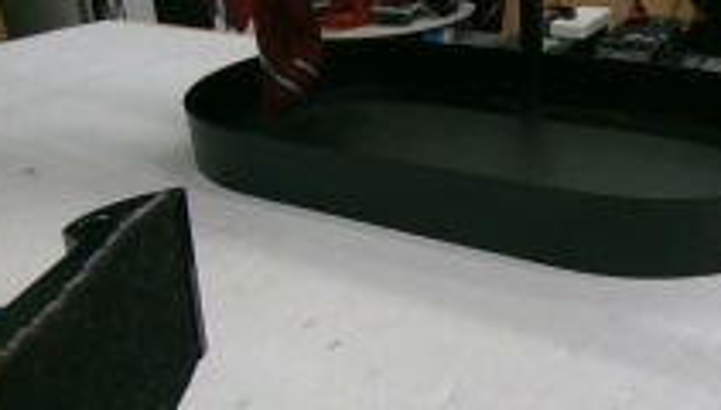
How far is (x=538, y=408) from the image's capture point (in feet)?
0.626

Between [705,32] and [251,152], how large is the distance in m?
2.709

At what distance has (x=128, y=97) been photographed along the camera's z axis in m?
0.482

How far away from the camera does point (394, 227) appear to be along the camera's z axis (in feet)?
0.940

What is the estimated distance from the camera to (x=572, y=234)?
24.2cm

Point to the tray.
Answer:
(504, 165)

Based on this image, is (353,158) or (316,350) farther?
(353,158)

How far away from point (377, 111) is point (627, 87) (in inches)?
5.41

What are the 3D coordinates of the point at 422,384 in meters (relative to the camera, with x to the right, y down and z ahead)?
(0.018, 0.049, 0.205)

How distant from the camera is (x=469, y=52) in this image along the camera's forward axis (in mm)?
410

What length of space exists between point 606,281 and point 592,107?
6.36 inches

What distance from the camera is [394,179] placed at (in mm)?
276

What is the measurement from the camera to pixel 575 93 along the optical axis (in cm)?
38.0

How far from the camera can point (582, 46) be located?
1700 mm

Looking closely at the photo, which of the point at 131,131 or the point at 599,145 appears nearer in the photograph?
the point at 599,145

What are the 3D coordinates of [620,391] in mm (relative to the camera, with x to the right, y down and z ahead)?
(69, 50, 192)

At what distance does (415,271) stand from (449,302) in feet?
0.077

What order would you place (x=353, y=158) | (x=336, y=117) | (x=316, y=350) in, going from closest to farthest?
(x=316, y=350)
(x=353, y=158)
(x=336, y=117)
